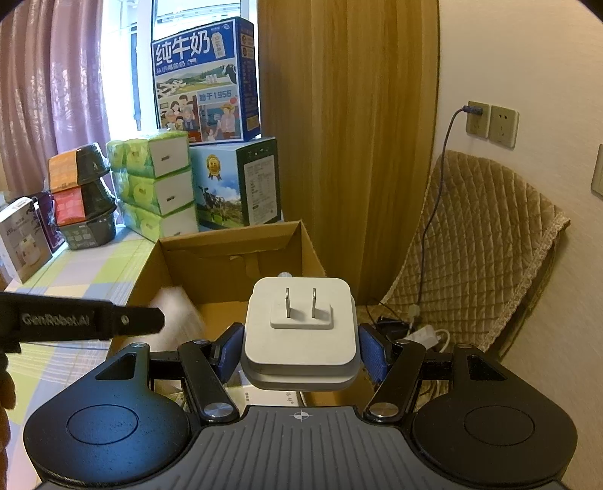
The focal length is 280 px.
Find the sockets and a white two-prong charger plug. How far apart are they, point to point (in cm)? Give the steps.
Sockets: at (490, 121), depth ≈ 48.7 cm
White two-prong charger plug: at (302, 332), depth ≈ 12.5 cm
Offset across the image ≈ 56.6 cm
Depth offset = 48.7 - 12.5 = 36.2 cm
Distance = √(offset across the image² + depth offset²) = √(56.6² + 36.2²) = 67.2 cm
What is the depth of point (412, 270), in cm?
79.6
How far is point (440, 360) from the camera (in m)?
0.09
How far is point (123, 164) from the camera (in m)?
0.54
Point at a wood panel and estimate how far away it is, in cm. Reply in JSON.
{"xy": [347, 132], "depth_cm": 68.3}
